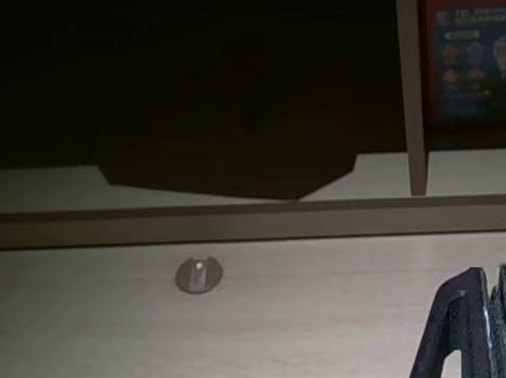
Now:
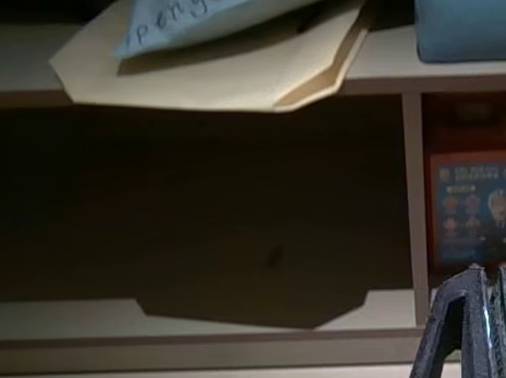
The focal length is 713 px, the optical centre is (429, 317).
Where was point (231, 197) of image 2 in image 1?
[197, 39]
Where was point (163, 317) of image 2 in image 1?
[130, 187]
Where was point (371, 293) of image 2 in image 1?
[361, 157]
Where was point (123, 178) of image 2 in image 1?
[71, 16]
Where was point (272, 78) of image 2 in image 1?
out of view
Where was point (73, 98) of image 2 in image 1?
out of view
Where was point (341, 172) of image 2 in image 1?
[323, 7]
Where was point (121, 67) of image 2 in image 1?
out of view
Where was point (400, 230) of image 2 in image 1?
[393, 80]
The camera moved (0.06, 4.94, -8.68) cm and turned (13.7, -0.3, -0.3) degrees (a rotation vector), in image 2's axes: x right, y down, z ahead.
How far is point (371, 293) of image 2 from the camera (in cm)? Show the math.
In image 1: (361, 157)
Lens distortion: small
Without the rotation = (361, 157) rotated by (-13.7, 0.3, 0.3) degrees = (367, 330)
Parallax in y = 330 - 293 = 37 px
Pixels from centre = 330 - 317 = 13 px
Depth = (focal length * move down - pixels from centre * move ahead) / parallax = (713 * 4.94 - 13 * (-8.68)) / 37 = (3522.22 - (-112.84)) / 37 = 3635.06 / 37 = 98.2 cm
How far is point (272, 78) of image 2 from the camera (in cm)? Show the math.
In image 1: out of view, so can't triangulate
Depth by eye ~ 67.4 cm
